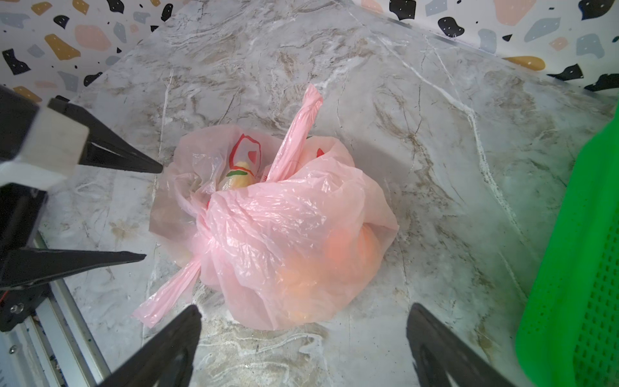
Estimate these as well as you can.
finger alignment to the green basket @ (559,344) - right: 212 millimeters, then down: 98 millimeters
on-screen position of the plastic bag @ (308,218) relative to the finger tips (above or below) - above
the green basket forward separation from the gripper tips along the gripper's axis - 42 millimeters
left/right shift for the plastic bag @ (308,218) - right: 5 millimeters
